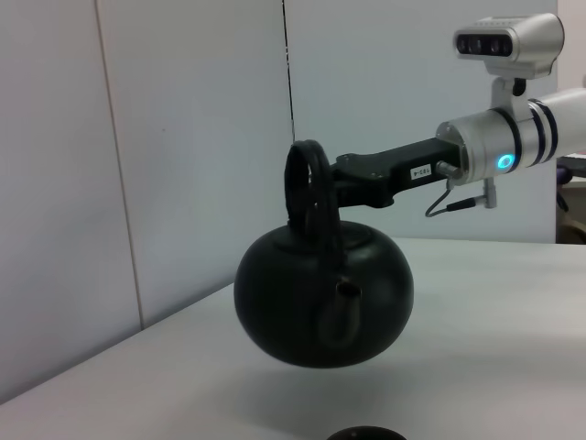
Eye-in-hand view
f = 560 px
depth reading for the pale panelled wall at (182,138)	68.8 centimeters
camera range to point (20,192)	50.3 centimeters
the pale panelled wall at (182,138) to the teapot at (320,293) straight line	39.5 centimeters
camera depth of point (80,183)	55.7 centimeters
